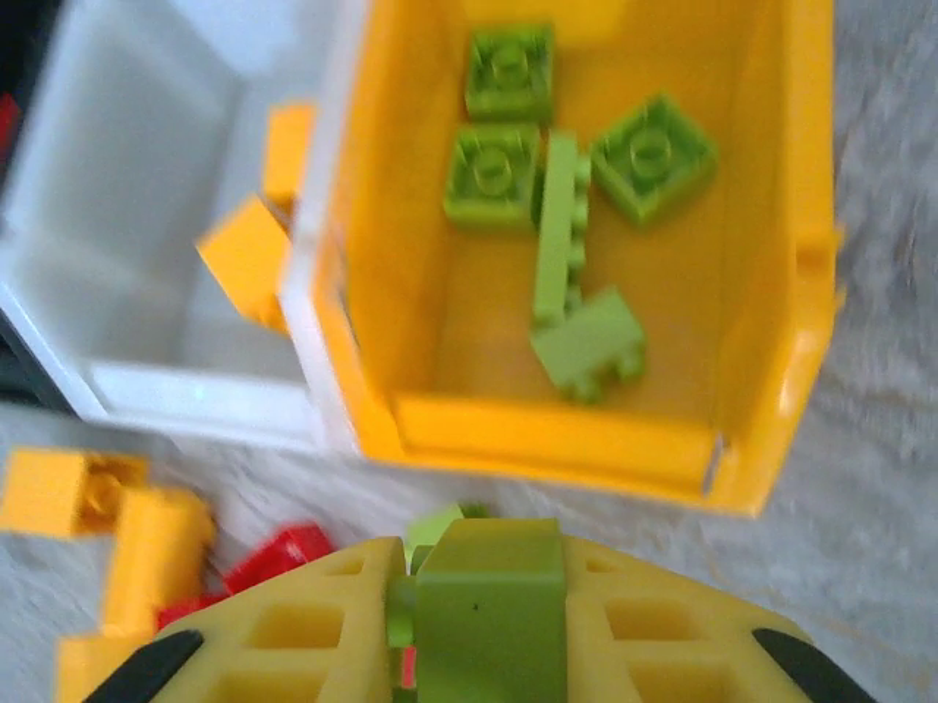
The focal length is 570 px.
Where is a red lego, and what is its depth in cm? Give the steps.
Pixel: (301, 542)
Edge pixels: (225, 576), (324, 533)
Apparent size = √((324 − 225)² + (576 − 533)²) = 108 px
True size ≈ 3.6 cm
Depth = focal length × true size ÷ apparent size = 570 × 3.6 ÷ 108 = 19.0 cm
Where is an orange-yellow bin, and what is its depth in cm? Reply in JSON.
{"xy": [421, 300], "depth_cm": 19.5}
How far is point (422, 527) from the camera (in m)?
0.18
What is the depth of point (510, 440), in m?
0.17
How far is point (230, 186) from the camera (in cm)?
26.3
